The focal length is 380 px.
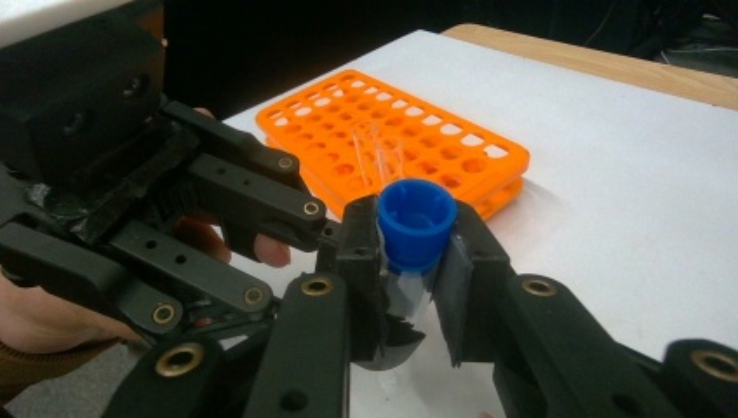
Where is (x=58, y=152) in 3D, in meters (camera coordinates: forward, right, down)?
(0.106, -0.088, -0.016)

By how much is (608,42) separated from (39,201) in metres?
1.660

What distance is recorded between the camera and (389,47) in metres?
0.567

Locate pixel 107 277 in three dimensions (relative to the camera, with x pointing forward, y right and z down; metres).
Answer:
(0.101, -0.070, 0.019)

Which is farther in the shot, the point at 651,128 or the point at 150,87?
the point at 651,128

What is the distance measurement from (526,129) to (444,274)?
31.3 centimetres

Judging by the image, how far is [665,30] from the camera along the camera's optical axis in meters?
1.504

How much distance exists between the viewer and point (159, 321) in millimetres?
100

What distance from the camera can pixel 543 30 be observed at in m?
1.388

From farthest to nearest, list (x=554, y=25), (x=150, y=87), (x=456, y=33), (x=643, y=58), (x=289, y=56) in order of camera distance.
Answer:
(x=643, y=58), (x=554, y=25), (x=289, y=56), (x=456, y=33), (x=150, y=87)

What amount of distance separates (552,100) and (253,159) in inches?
13.74

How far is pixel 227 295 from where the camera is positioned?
4.19 inches

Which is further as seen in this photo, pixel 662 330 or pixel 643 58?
pixel 643 58

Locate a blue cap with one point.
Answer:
(416, 222)

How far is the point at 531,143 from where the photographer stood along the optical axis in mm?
342

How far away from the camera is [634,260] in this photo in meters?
0.238

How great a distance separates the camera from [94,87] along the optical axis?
105 millimetres

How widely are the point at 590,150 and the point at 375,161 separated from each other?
187 millimetres
